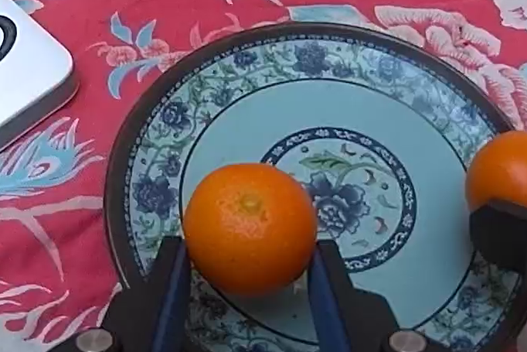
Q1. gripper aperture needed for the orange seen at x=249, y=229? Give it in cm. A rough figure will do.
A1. 3 centimeters

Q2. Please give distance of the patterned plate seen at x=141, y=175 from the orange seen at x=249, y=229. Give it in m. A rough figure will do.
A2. 0.06 meters

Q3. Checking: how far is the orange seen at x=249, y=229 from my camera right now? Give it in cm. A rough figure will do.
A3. 11 centimeters

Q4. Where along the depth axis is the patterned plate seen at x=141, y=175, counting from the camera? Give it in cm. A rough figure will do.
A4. 15 centimeters

